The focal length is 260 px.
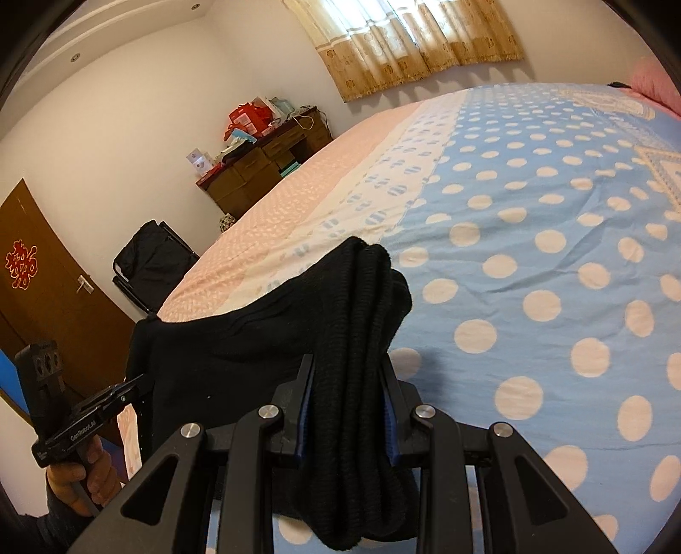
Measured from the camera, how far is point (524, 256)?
0.182m

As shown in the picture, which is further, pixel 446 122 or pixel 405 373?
pixel 446 122

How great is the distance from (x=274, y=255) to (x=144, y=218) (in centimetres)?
194.7

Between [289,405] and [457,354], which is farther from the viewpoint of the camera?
[457,354]

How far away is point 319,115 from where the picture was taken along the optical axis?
203.5cm

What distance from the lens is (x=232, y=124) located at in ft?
6.225

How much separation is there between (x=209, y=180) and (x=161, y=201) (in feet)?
1.461

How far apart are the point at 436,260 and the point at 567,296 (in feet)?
0.415

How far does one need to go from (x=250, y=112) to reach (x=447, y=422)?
2.581 metres

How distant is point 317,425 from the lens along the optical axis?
0.293 feet

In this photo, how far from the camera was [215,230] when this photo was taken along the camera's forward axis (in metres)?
2.048

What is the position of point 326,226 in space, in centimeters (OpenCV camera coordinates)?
(-2.4, -10.2, 39.0)

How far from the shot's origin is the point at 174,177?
1.695 metres

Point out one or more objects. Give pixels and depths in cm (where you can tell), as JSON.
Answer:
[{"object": "black chair", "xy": [153, 259], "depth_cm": 155.5}, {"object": "brown door", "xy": [42, 289]}]

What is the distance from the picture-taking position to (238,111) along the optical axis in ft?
5.940

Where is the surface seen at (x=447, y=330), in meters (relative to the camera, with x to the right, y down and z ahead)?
(0.077, 0.027, 0.180)

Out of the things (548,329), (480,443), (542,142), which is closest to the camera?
(480,443)

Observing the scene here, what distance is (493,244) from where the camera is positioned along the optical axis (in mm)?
209
